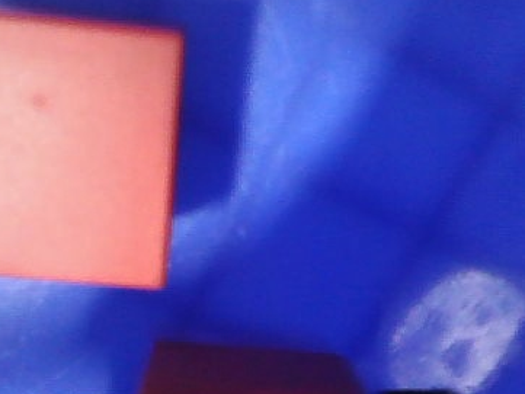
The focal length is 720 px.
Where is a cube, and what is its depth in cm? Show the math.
Pixel: (44, 118)
Endpoints: (23, 277), (42, 16)
Size in pixels = √((42 - 23)² + (277 - 16)²) = 262 px
Physical size ≈ 3.4 cm
Distance from the camera = focal length · physical size / size in pixels = 720 · 3.4 / 262 = 9.3 cm
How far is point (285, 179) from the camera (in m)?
0.127
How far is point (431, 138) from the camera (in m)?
0.127
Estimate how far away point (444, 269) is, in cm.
14.0
